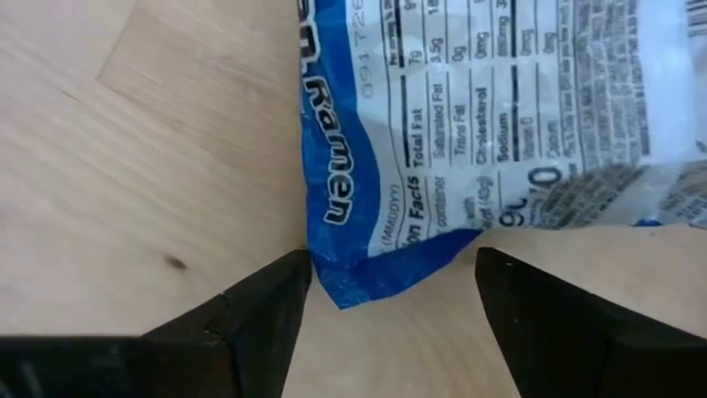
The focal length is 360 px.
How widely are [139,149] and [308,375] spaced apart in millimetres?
80

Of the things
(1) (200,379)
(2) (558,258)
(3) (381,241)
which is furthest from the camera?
(2) (558,258)

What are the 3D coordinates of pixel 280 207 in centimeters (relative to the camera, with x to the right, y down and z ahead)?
(-2.0, 0.2, 9.6)

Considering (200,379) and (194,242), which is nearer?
(200,379)

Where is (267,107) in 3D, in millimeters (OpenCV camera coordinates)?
(-22, -23, 89)

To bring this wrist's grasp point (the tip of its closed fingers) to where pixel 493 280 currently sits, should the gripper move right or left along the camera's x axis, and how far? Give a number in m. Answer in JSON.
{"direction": "right", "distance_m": 0.026}

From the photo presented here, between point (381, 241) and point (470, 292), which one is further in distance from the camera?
point (470, 292)

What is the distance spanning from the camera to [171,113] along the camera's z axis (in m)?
0.09

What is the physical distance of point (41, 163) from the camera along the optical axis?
89 mm

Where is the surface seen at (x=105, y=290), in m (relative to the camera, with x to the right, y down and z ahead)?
(-0.069, 0.025, 0.099)

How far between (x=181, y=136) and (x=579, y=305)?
0.316ft

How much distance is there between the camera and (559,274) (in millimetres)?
106

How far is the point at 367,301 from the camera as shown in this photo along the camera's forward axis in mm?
98

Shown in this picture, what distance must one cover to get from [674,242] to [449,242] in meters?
0.07

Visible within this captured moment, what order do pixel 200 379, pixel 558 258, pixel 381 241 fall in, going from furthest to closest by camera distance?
pixel 558 258 → pixel 381 241 → pixel 200 379

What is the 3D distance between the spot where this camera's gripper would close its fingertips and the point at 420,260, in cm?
1.6

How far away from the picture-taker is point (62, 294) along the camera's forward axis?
0.10 meters

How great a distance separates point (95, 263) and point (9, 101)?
1.74 inches

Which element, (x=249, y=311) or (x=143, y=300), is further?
(x=143, y=300)

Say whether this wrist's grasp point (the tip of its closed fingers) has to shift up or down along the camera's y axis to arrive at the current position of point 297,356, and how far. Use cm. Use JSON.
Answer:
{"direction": "down", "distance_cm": 2.9}

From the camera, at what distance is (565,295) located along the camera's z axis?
72mm

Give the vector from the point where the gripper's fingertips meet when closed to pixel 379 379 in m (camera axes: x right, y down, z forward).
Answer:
(-0.003, 0.038, 0.003)

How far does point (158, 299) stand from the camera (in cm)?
10.0

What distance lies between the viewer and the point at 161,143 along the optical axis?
90mm

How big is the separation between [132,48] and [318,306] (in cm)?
8.2

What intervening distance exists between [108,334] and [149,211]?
1.58 inches

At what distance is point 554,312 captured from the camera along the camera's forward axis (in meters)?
0.07
